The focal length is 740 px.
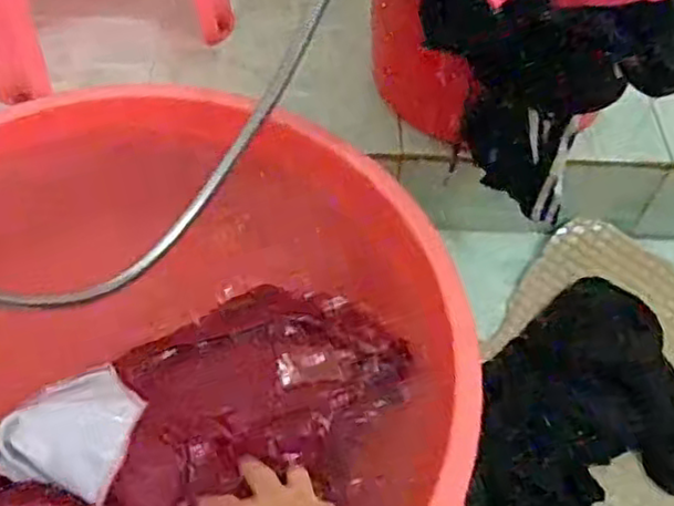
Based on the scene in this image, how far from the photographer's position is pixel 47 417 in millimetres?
581

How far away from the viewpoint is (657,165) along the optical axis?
840 mm

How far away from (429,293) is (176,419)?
237 mm

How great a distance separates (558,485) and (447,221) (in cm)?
32.8

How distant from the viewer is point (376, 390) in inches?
24.90

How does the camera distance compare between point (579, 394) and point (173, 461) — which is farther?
point (579, 394)

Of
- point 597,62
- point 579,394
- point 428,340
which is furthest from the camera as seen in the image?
point 579,394

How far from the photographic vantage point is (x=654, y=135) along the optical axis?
0.839 metres

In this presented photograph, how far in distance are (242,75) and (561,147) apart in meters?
0.370

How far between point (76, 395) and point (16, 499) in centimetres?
8.6

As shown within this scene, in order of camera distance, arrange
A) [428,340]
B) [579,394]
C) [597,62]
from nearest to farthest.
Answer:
[597,62], [428,340], [579,394]

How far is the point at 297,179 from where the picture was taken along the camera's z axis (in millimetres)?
700

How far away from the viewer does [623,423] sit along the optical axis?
77.9 cm

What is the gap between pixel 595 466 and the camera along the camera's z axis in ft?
2.480

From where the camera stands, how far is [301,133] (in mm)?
696

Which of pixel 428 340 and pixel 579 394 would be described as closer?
pixel 428 340

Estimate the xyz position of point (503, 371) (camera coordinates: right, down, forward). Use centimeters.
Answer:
(17.2, 12.3, 80.6)

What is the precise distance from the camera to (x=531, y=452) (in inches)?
29.83

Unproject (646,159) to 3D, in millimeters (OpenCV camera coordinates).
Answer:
(340, -105, 839)

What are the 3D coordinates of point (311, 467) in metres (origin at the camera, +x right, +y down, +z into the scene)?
(-0.022, 0.168, 0.601)

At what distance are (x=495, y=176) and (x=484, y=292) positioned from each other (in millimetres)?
158

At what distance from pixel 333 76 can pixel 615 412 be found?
0.451 meters
